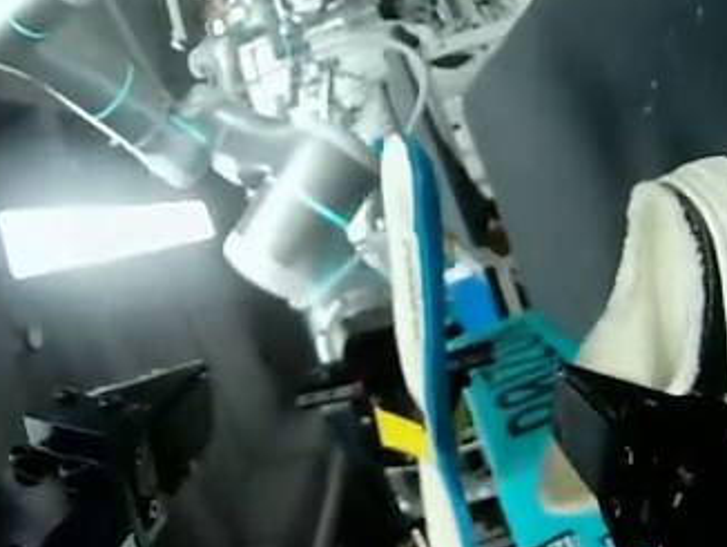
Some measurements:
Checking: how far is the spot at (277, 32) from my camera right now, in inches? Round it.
Somewhere near 68 in.

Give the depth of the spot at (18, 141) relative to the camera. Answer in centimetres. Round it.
The spot at (18, 141) sits about 242 cm away.

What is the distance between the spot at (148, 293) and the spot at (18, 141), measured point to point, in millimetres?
It comes to 1703 mm.

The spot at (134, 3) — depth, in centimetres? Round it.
That's 367 cm.

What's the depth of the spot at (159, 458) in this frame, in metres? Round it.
Roughly 0.08 m from the viewpoint.

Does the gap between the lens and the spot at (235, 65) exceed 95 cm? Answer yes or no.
Yes.

